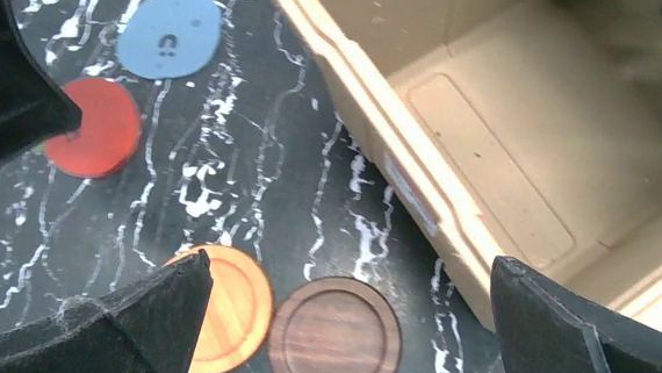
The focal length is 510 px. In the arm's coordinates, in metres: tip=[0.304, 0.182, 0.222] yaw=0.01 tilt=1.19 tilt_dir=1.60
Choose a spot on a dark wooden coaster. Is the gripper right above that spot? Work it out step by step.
Dark wooden coaster: at (336, 338)
Spot straight below the gripper: (377, 324)
Gap right in the image ≈ -0.028 m
Gap up in the image ≈ -0.009 m
Image right, in the arm's axes = (cos(yaw), sin(yaw)) = (cos(0.01), sin(0.01)) = (1.000, 0.010)
Image up, in the arm's axes = (-sin(yaw), cos(yaw)) = (-0.010, 1.000)
Move = gap right * image right + gap up * image up = -0.028 * (1.000, 0.010) + (-0.009) * (-0.010, 1.000) = (-0.028, -0.009) m
Target = tip + move = (0.304, 0.182) + (-0.028, -0.009) = (0.276, 0.173) m
Length of the move = sqrt((-0.028)^2 + (-0.009)^2) = 0.029 m
Lined up (within 0.02 m)? 0.029 >= 0.02, so no
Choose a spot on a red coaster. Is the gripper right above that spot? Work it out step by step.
Red coaster: at (90, 152)
Spot straight below the gripper: (377, 324)
Gap right in the image ≈ -0.219 m
Gap up in the image ≈ 0.132 m
Image right, in the arm's axes = (cos(yaw), sin(yaw)) = (cos(0.01), sin(0.01)) = (1.000, 0.010)
Image up, in the arm's axes = (-sin(yaw), cos(yaw)) = (-0.010, 1.000)
Move = gap right * image right + gap up * image up = -0.219 * (1.000, 0.010) + 0.132 * (-0.010, 1.000) = (-0.220, 0.130) m
Target = tip + move = (0.304, 0.182) + (-0.220, 0.130) = (0.084, 0.312) m
Length of the move = sqrt((-0.220)^2 + 0.130^2) = 0.256 m
Lined up (within 0.02 m)? 0.256 >= 0.02, so no
